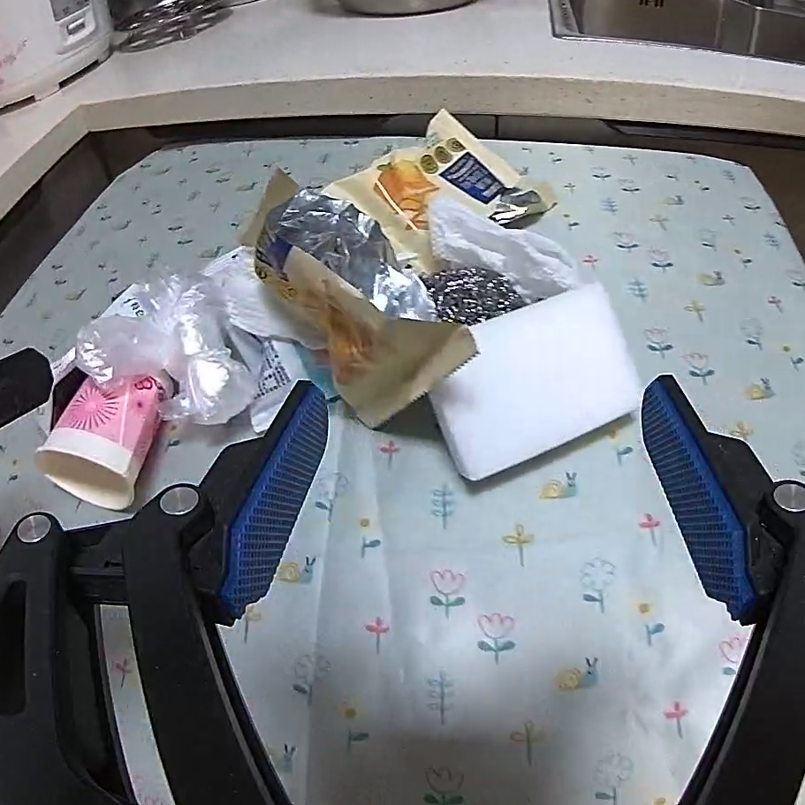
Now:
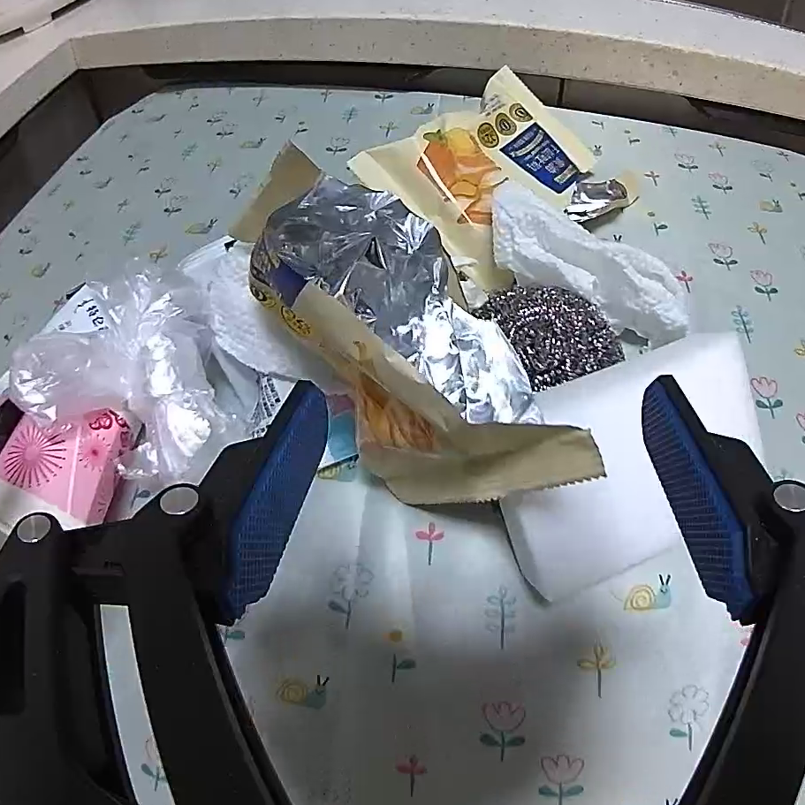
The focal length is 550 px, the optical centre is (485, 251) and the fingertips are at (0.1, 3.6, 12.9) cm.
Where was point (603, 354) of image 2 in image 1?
[511, 310]
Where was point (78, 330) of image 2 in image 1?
[126, 316]
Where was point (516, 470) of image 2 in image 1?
[431, 367]
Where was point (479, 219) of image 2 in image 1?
[421, 226]
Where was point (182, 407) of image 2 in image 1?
[208, 361]
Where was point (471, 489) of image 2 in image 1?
[408, 393]
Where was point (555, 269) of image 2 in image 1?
[473, 253]
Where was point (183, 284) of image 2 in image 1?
[204, 280]
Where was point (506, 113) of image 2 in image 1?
[443, 146]
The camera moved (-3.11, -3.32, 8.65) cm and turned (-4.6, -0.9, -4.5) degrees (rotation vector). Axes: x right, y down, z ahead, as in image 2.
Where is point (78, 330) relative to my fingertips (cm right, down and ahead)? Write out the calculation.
Match in image 1: (126, 316)
Lens distortion: too large to triangulate
Depth ≈ 18.9 cm
Right of the camera ≈ -17.7 cm
Down from the camera ≈ 3.4 cm
From the fingertips = (right, down, depth) - fingertips = (-17.7, 3.4, 18.9) - (0.1, 3.6, 12.9) = (-17.8, -0.2, 6.0) cm
Would closing now pinch that exact spot? no
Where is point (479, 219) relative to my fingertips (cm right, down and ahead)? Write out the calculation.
Match in image 1: (421, 226)
Lens distortion: small
Corrected for the turn = (421, 226) rotated by (4.6, 0.9, 4.5) degrees = (433, 177)
Shift in x = 433 - 479 = -46 px
Pixels from centre = 433 - 485 = -52 px
Depth = (focal length × move right - pixels from centre × move ahead) / shift = (550 × (-3.11) - (-52) × 8.65) / (-46) = (-1710.5 - (-449.8)) / (-46) = -1260.7 / (-46) = 27.4 cm
Right of the camera = (x - centre x) × depth / focal length = (479 - 485) × 27.4 / 550 = -0.3 cm
Down from the camera = (y - centre y) × depth / focal length = (219 - 251) × 27.4 / 550 = -1.6 cm
From the fingertips = (right, down, depth) - fingertips = (-0.3, -1.6, 27.4) - (0.1, 3.6, 12.9) = (-0.4, -5.2, 14.5) cm
Would closing now pinch that exact spot? no
